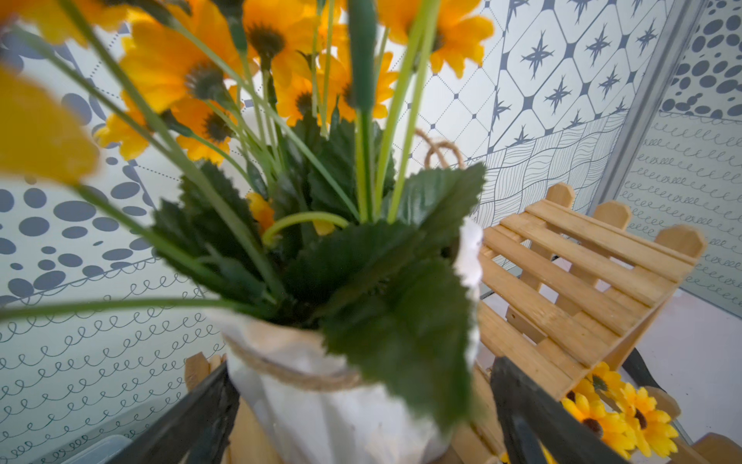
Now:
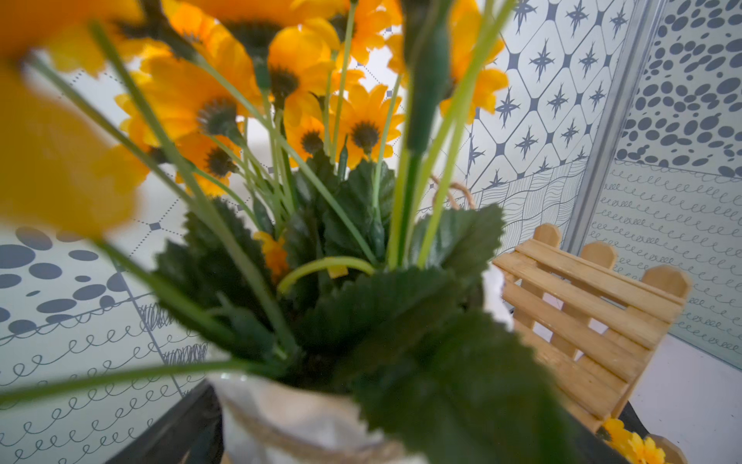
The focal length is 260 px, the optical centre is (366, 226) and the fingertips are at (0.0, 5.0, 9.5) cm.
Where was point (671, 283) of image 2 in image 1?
[685, 242]
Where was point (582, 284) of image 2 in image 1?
[591, 245]
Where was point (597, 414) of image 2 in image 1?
[585, 363]
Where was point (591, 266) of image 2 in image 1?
[603, 226]
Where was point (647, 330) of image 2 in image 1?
[650, 288]
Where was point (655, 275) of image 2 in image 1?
[669, 235]
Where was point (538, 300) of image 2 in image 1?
[544, 261]
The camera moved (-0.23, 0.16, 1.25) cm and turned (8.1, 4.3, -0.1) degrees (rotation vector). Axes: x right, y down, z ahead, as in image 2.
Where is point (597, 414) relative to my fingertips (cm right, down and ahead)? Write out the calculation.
Match in image 1: (585, 363)
Lens distortion: small
Corrected for the turn = (585, 363) rotated by (-8.1, -4.3, 0.1) degrees = (570, 404)
Disparity in x = 570 - 597 = -27 px
Pixels from centre = 570 - 366 = 204 px
Depth = (focal length * move right - pixels from centre * move ahead) / disparity = (260 * (-0.23) - 204 * 1.25) / (-27) = (-59.8 - 255) / (-27) = -314.8 / (-27) = 11.7 cm
Right of the camera: about 10.4 cm
Down from the camera: about 8.0 cm
From the fingertips = (right, down, depth) - fingertips = (10.4, 8.0, 11.7) - (0.0, 5.0, 9.5) = (10.4, 3.0, 2.2) cm
Would closing now pinch that exact spot? no
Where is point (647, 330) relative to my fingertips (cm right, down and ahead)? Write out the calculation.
Match in image 1: (650, 288)
Lens distortion: small
Corrected for the turn = (650, 288) rotated by (-8.1, -4.3, 0.1) degrees = (621, 323)
Disparity in x = 621 - 647 = -26 px
Pixels from centre = 621 - 366 = 255 px
Depth = (focal length * move right - pixels from centre * move ahead) / disparity = (260 * (-0.23) - 255 * 1.25) / (-26) = (-59.8 - 318.75) / (-26) = -378.55 / (-26) = 14.6 cm
Right of the camera: about 15.9 cm
Down from the camera: about 5.5 cm
From the fingertips = (right, down, depth) - fingertips = (15.9, 5.5, 14.6) - (0.0, 5.0, 9.5) = (15.9, 0.5, 5.1) cm
Would closing now pinch that exact spot? no
